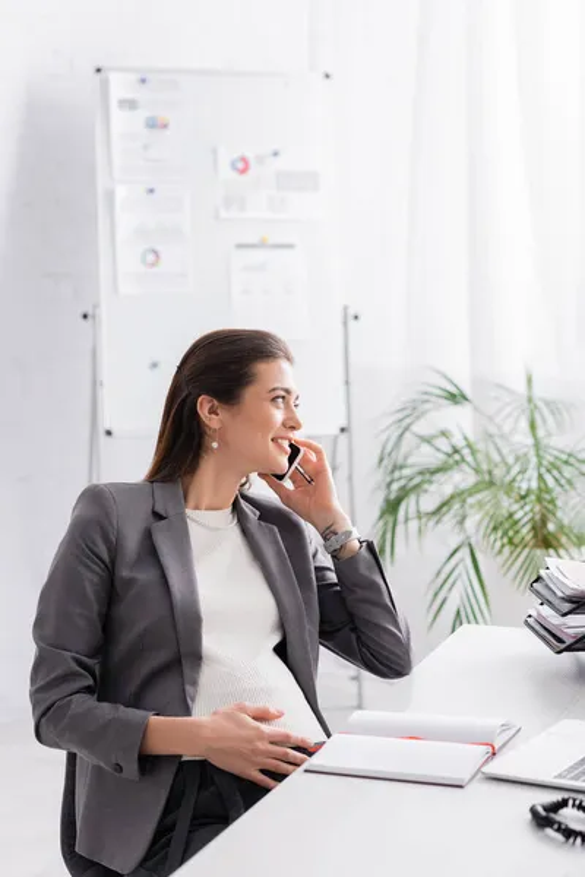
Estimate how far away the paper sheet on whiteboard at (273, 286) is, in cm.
526.0
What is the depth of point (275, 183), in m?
5.265
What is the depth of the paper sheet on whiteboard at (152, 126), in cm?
519.8
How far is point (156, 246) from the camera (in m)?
5.192
